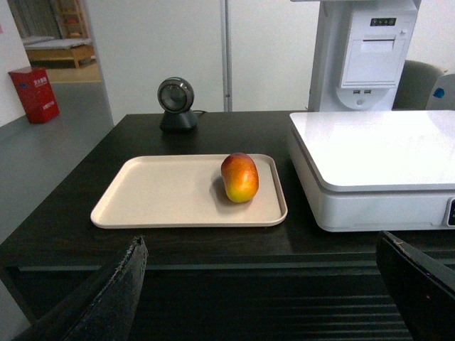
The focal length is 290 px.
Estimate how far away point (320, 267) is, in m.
0.393
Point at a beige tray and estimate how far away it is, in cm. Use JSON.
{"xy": [157, 192], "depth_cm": 50.3}
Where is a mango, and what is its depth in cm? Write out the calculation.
Pixel: (239, 177)
Edge pixels: (223, 181), (258, 174)
Size in the image = √((258 − 223)² + (181 − 174)²) = 36 px
Physical size ≈ 5.7 cm
Distance = focal length × physical size ÷ size in the image = 290 × 5.7 ÷ 36 = 45.9 cm
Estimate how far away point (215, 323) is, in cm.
43.1
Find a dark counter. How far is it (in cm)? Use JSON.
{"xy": [106, 244], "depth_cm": 40.1}
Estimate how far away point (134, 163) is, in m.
0.590
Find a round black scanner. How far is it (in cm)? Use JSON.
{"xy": [176, 103], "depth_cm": 72.7}
